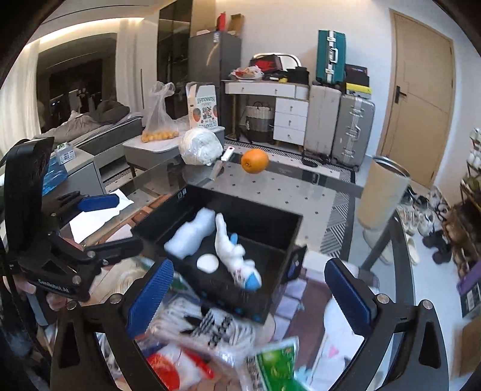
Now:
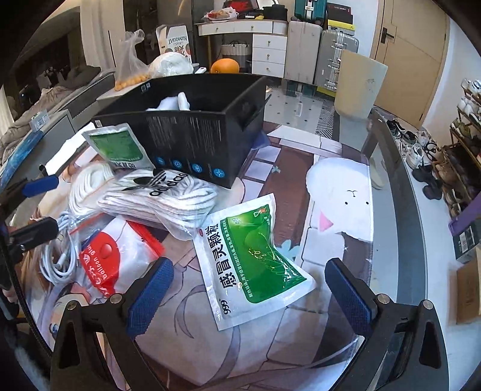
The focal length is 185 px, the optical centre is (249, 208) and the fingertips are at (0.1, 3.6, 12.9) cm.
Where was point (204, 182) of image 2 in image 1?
[246, 326]
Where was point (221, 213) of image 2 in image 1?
[258, 350]
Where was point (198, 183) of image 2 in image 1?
[241, 328]
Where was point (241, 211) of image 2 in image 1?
[273, 349]
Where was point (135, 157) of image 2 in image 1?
[180, 288]
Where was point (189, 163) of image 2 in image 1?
[232, 307]
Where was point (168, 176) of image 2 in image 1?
[216, 319]
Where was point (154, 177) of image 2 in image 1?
[204, 318]
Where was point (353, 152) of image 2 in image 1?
[367, 277]
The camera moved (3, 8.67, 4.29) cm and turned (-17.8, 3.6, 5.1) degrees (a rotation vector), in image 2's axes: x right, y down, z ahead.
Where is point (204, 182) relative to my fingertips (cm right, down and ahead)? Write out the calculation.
Match in image 1: (246, 326)
Lens distortion: too large to triangulate
Estimated depth ≈ 14.3 cm
Right of the camera = (x - centre x) × depth / focal length = (204 - 249) × 14.3 / 185 = -3.5 cm
Down from the camera = (y - centre y) × depth / focal length = (182 - 208) × 14.3 / 185 = -2.0 cm
From the fingertips = (right, down, depth) - fingertips = (-3.5, -2.0, 14.3) - (0.1, 3.6, 12.9) = (-3.6, -5.6, 1.4) cm
Between the fingers? no
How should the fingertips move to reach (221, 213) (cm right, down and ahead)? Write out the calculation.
Match in image 1: (258, 350)
Lens distortion: too large to triangulate
Estimated depth ≈ 14.3 cm
Right of the camera = (x - centre x) × depth / focal length = (221 - 249) × 14.3 / 185 = -2.2 cm
Down from the camera = (y - centre y) × depth / focal length = (213 - 208) × 14.3 / 185 = 0.4 cm
From the fingertips = (right, down, depth) - fingertips = (-2.2, 0.4, 14.3) - (0.1, 3.6, 12.9) = (-2.3, -3.2, 1.4) cm
Between the fingers? no
